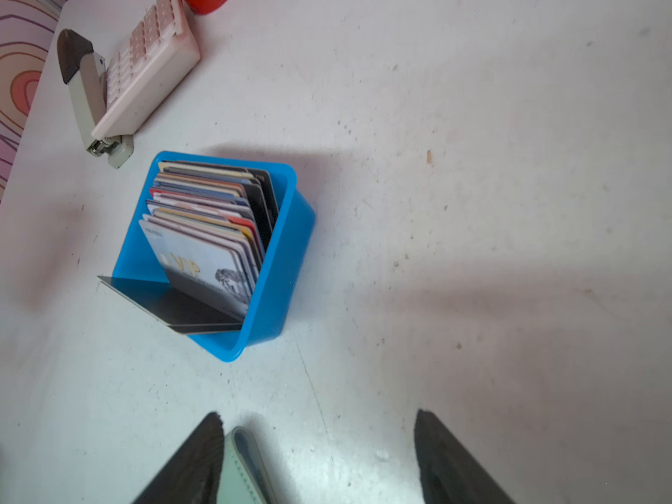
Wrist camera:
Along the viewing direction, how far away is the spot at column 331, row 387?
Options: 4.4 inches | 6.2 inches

6.2 inches

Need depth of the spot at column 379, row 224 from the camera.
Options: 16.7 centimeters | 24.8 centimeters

16.7 centimeters

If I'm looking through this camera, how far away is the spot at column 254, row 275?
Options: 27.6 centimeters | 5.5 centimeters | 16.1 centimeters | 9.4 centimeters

16.1 centimeters

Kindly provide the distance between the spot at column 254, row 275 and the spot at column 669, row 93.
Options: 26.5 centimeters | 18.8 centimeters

18.8 centimeters

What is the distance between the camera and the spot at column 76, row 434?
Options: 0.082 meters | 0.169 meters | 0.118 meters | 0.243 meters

0.243 meters

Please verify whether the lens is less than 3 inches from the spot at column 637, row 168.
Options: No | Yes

No

